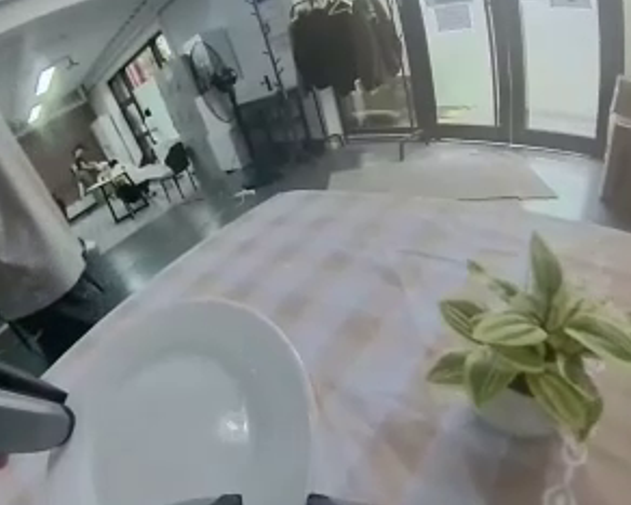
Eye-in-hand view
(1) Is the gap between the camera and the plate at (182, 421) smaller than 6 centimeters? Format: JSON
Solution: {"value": false}
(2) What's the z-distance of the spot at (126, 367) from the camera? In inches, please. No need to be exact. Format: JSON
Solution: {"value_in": 5}
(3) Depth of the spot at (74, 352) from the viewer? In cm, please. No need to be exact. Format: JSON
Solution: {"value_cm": 31}
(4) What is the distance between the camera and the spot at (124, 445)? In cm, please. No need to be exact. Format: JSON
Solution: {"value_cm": 11}
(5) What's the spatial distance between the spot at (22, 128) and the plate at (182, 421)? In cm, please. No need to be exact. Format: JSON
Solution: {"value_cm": 671}
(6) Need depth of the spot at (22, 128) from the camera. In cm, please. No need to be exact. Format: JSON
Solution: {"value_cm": 423}
